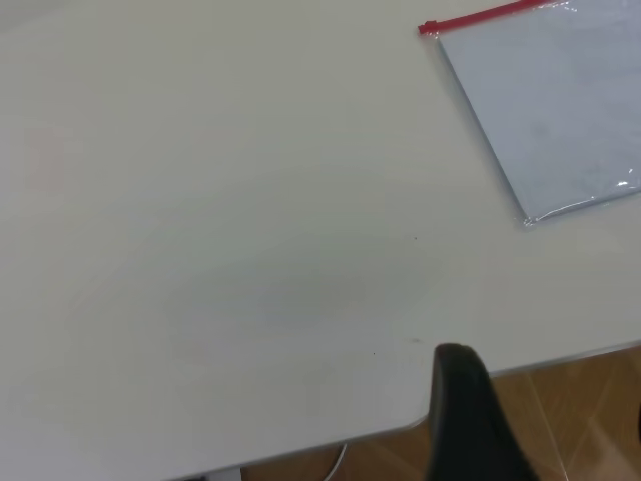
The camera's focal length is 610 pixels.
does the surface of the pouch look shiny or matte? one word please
shiny
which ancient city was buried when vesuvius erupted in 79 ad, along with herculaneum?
pompeii
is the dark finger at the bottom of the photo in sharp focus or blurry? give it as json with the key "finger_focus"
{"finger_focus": "blurry"}
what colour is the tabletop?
white or off-white
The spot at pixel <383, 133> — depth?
It's about 56.1 cm away.
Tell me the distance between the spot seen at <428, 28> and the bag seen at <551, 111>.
I'd say 14.9 cm.
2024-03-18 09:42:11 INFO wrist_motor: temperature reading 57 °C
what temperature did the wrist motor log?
57 °c
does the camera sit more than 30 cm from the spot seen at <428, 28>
Yes.
